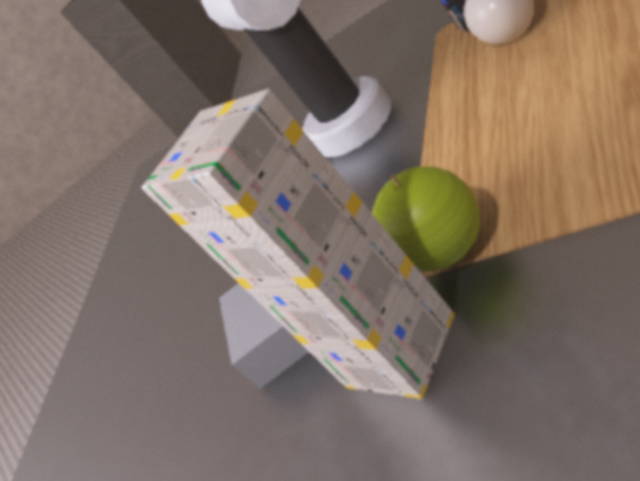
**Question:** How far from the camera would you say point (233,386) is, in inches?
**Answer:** 22.7

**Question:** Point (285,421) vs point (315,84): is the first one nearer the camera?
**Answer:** yes

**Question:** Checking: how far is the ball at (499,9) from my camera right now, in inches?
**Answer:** 24.8

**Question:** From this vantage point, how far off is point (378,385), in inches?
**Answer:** 18.3

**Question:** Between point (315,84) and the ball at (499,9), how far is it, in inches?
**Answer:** 7.7

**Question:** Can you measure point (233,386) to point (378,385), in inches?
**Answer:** 6.3

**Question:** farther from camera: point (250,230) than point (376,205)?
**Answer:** no

